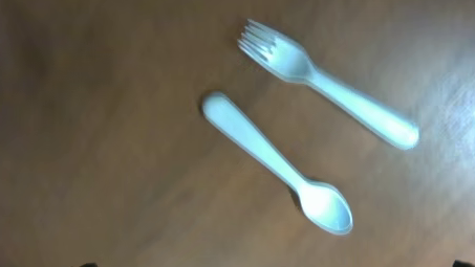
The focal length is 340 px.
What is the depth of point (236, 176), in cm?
29.0
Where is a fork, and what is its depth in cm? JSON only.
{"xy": [276, 51], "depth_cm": 25.1}
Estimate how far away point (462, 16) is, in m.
0.250
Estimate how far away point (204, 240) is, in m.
0.310
